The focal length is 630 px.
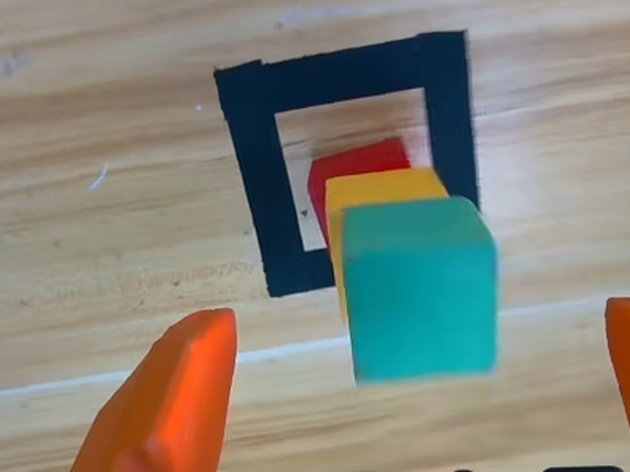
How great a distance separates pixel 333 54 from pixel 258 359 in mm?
148

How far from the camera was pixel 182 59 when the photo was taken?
0.862 feet

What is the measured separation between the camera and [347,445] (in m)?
0.327

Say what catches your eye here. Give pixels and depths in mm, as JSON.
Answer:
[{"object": "green cube", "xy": [420, 286], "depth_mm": 162}]

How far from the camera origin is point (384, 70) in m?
0.260

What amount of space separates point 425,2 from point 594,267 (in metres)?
0.143

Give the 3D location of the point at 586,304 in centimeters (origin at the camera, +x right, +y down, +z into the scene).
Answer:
(13.3, 3.3, 29.3)

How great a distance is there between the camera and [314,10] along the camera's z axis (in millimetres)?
254

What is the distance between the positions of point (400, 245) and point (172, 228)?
0.152m

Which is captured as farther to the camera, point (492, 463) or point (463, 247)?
point (492, 463)

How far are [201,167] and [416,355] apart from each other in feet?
0.480

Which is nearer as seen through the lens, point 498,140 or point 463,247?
point 463,247

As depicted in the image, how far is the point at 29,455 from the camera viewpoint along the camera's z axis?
1.101 ft

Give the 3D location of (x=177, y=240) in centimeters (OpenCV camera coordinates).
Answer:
(-6.1, 0.3, 29.0)

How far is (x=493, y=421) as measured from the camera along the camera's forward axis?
1.045 feet

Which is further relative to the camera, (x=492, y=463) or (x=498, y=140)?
(x=492, y=463)

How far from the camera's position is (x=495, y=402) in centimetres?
31.4

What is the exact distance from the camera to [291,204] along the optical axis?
11.10 inches
